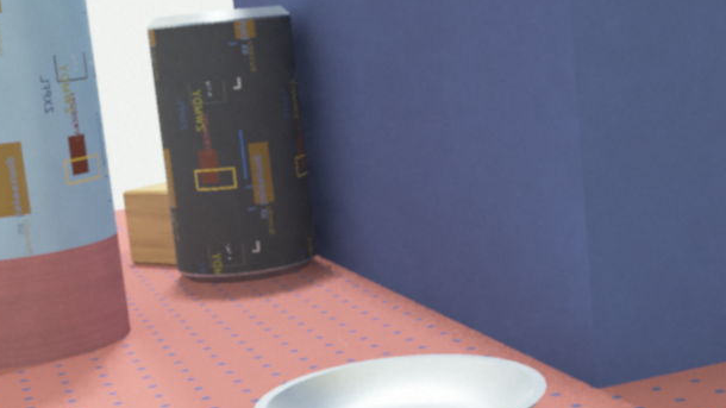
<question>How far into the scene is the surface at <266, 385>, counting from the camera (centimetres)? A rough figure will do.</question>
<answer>42 cm from the camera.</answer>
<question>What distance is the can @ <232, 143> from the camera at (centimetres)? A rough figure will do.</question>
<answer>I'd estimate 58 cm.</answer>
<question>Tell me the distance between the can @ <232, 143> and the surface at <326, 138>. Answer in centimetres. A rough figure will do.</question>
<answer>My estimate is 5 cm.</answer>
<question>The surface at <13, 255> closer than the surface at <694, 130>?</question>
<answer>no</answer>
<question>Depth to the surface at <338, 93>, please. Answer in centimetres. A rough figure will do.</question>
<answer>It's 57 cm away.</answer>
